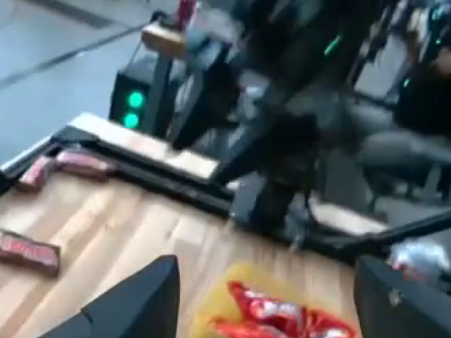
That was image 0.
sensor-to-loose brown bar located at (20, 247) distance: 510 mm
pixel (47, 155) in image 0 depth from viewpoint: 702 mm
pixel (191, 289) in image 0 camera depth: 560 mm
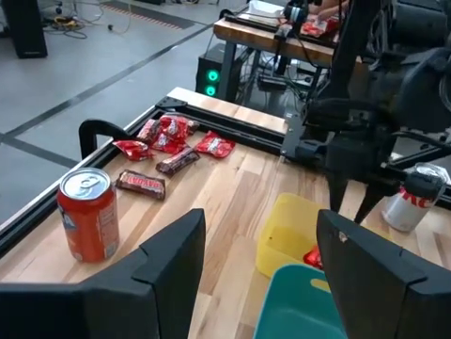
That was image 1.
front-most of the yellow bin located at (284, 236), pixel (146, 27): the yellow bin located at (284, 236)
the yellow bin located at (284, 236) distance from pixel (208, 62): 1957 mm
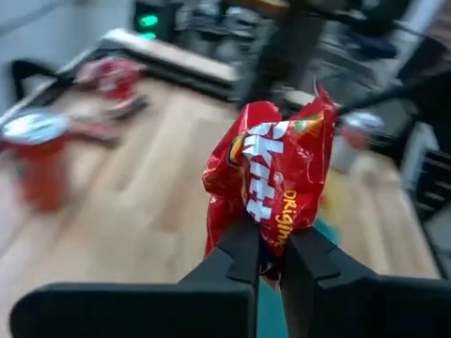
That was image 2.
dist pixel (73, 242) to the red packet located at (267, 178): 362 mm
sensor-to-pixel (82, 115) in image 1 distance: 2319 mm
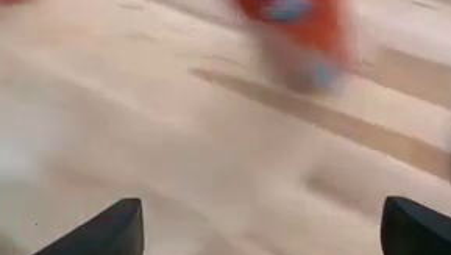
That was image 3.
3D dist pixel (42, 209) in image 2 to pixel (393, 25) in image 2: 3488 mm
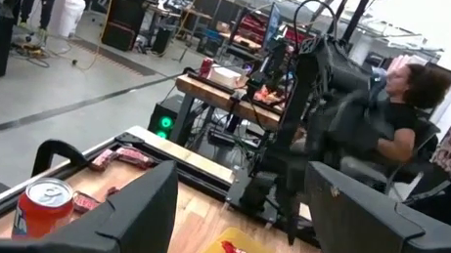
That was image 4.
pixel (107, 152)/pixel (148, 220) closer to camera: pixel (148, 220)
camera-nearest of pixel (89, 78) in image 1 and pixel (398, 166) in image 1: pixel (398, 166) in image 1
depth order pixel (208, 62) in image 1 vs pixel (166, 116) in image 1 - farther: pixel (208, 62) in image 1
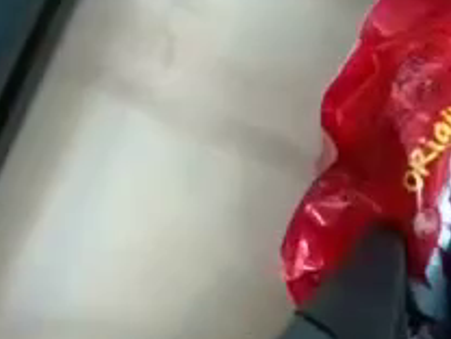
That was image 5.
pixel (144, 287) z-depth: 114 mm
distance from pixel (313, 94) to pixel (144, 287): 41 mm
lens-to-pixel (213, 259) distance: 114 mm
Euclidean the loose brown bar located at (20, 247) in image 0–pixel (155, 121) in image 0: 1741 mm
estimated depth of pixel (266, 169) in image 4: 709 mm
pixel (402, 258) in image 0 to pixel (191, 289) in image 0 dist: 277 mm
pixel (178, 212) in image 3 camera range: 360 mm
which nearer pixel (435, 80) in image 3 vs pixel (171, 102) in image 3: pixel (435, 80) in image 3
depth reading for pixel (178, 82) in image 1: 3022 mm
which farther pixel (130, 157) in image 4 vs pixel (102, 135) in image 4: pixel (102, 135) in image 4
